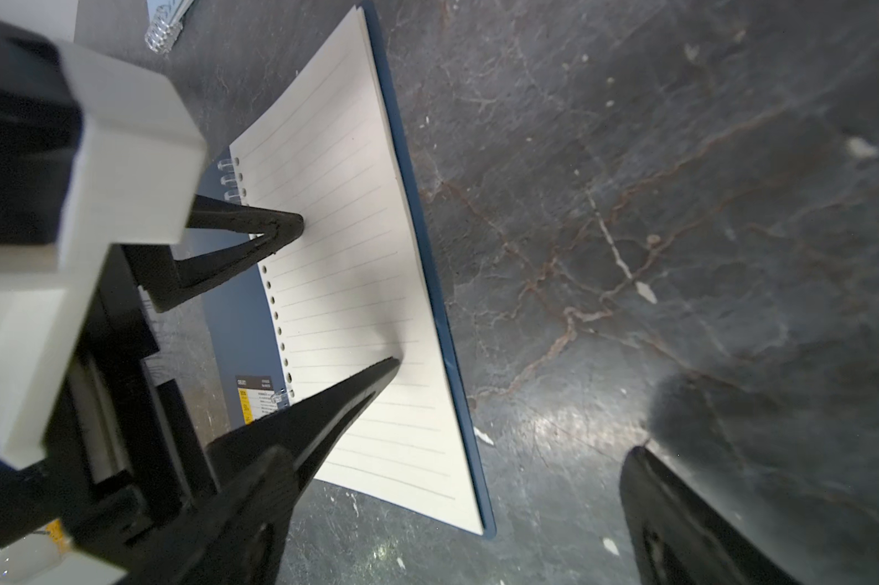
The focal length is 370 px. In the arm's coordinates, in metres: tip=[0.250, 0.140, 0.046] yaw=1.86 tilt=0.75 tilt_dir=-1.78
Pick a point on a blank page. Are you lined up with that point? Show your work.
Blank page: pixel (316, 166)
Where the gripper would land, going straight down: (536, 401)
Gap right in the image ≈ -0.124 m
Gap up in the image ≈ 0.079 m
Image right, in the arm's axes = (cos(yaw), sin(yaw)) = (cos(1.86), sin(1.86)) = (-0.285, 0.958)
Image up, in the arm's axes = (-sin(yaw), cos(yaw)) = (-0.958, -0.285)
Move = gap right × image right + gap up × image up = -0.124 × (-0.285, 0.958) + 0.079 × (-0.958, -0.285) = (-0.040, -0.141) m
Target = tip + move = (0.250, 0.140) + (-0.040, -0.141) = (0.210, -0.001) m
Distance to move = √((-0.040)² + (-0.141)²) = 0.147 m
Lined up (within 0.02 m)? 0.147 ≥ 0.02, so no
